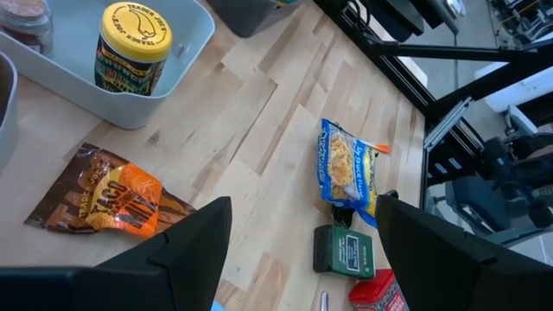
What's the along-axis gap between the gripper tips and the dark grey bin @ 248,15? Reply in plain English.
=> 0.344m ahead.
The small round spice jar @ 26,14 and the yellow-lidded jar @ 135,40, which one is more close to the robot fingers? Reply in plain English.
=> The yellow-lidded jar is the nearer one.
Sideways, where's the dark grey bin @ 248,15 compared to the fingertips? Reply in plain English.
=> Looks like 0.055m left.
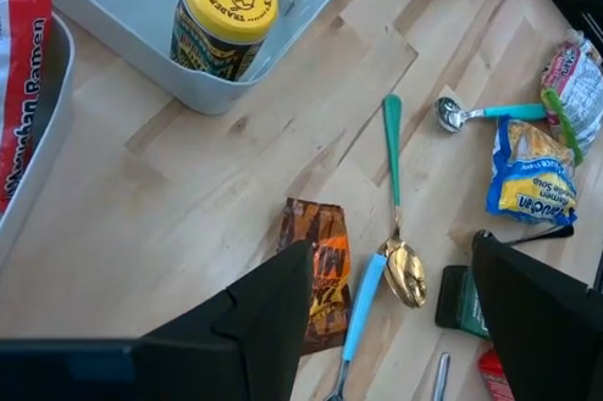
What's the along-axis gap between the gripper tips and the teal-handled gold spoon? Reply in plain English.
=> 0.194m ahead.
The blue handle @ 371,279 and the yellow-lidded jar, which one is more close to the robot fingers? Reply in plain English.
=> The yellow-lidded jar is the nearer one.
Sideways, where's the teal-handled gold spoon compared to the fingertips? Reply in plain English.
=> Looks like 0.026m right.
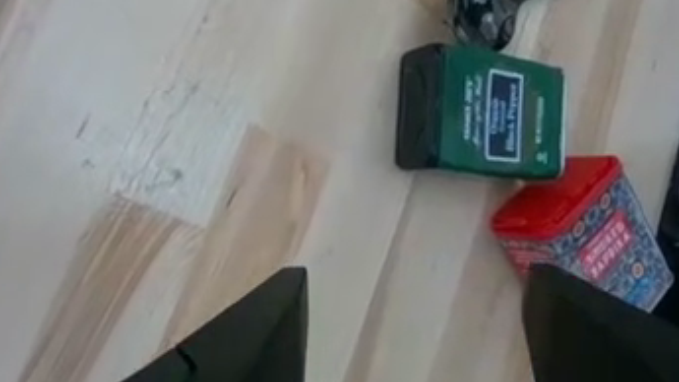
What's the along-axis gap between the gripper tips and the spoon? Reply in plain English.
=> 0.231m ahead.
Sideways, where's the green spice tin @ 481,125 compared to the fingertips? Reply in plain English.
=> Looks like 0.045m right.
